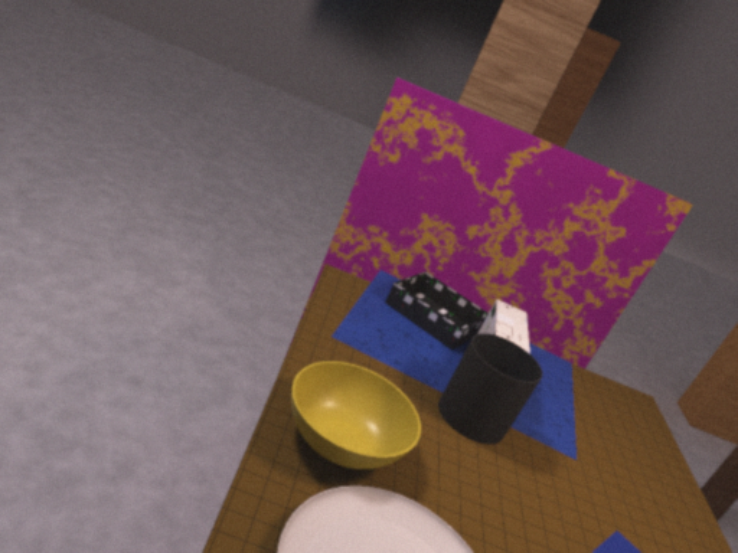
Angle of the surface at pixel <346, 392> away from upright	38°
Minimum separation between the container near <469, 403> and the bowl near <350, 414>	10.7 centimetres
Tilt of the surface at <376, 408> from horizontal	52°
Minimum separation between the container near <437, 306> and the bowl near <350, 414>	28.8 centimetres
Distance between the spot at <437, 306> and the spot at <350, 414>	45.3 centimetres
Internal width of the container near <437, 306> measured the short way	12.0 centimetres
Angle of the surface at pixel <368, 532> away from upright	90°
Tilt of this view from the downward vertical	65°
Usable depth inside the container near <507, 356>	11.6 centimetres
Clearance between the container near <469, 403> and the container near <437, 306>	12.4 centimetres
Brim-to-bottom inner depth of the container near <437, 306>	4.4 centimetres
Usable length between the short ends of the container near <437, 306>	15.2 centimetres
